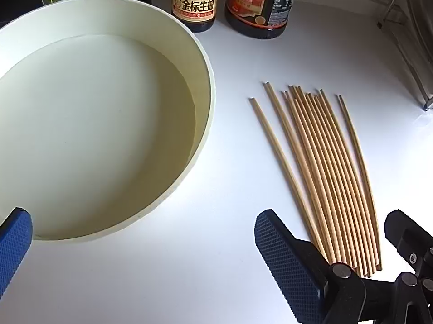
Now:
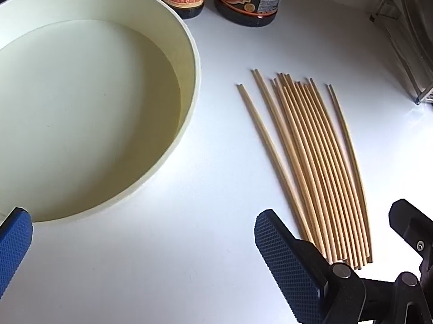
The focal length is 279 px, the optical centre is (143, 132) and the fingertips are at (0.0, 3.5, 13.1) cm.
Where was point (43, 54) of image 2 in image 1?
[58, 69]
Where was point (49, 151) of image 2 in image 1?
[67, 167]
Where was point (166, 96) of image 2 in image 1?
[180, 111]
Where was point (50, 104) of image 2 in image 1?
[66, 119]
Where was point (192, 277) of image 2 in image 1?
[202, 286]
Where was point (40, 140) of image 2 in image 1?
[57, 155]
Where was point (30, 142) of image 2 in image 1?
[47, 157]
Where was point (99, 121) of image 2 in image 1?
[116, 137]
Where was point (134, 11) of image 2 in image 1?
[147, 26]
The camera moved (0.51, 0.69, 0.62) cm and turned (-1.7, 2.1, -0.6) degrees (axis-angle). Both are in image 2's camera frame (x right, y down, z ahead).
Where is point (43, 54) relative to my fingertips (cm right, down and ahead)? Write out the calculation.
In image 1: (58, 69)
Lens distortion: too large to triangulate
Depth by eye ≈ 32.1 cm
Right of the camera ≈ -12.5 cm
Down from the camera ≈ -9.7 cm
Offset = (right, down, depth) − fingertips = (-12.5, -9.7, 32.1) − (0.0, 3.5, 13.1) = (-12.5, -13.2, 19.0) cm
Would closing now pinch that exact spot? no
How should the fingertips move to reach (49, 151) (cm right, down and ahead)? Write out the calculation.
In image 1: (67, 167)
Lens distortion: small
Without the rotation = (67, 167) rotated by (1.7, -2.1, 0.6) degrees = (56, 158)
Shift in x = 56 − 49 = 7 px, too small to triangulate
Depth by eye ≈ 25.9 cm
Right of the camera ≈ -9.1 cm
Down from the camera ≈ 1.9 cm
Offset = (right, down, depth) − fingertips = (-9.1, 1.9, 25.9) − (0.0, 3.5, 13.1) = (-9.1, -1.6, 12.8) cm
Would closing now pinch that exact spot? no
